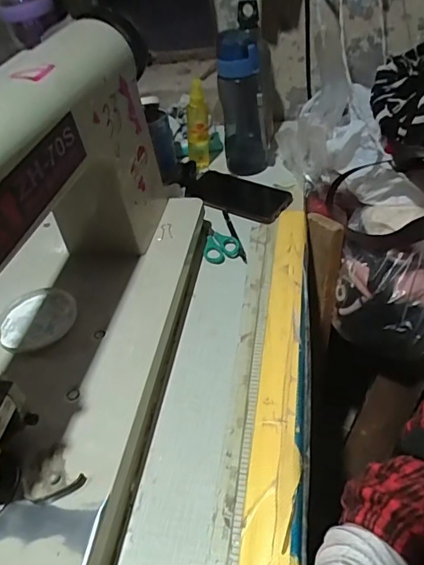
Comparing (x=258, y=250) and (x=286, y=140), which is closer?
(x=258, y=250)

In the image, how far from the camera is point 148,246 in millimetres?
591

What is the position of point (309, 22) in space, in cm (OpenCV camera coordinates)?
(17.3, -46.2, 80.2)

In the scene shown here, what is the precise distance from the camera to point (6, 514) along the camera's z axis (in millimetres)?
365

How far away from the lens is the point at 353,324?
72.7 cm

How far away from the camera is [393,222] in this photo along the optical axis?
27.40 inches

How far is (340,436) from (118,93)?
103.4 centimetres

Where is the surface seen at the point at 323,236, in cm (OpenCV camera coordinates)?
(17.3, -7.1, 70.0)

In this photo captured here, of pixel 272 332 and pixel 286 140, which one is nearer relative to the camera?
pixel 272 332

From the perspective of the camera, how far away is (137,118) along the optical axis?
552 millimetres

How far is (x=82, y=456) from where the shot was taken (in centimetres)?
38.9

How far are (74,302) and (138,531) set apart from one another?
0.259 meters

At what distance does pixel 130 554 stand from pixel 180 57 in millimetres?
1022

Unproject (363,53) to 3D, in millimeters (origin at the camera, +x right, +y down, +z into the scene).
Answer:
(280, -423, 831)

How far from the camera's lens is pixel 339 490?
983 mm

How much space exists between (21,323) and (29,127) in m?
0.247

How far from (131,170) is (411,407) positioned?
2.197ft

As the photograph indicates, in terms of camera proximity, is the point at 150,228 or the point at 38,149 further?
the point at 150,228

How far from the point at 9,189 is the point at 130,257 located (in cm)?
25.4

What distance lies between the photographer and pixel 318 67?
816 millimetres

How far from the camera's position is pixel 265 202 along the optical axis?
789 mm

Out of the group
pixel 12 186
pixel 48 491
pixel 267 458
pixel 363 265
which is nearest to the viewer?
pixel 12 186

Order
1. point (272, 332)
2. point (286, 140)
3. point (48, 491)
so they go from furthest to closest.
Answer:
point (286, 140), point (272, 332), point (48, 491)
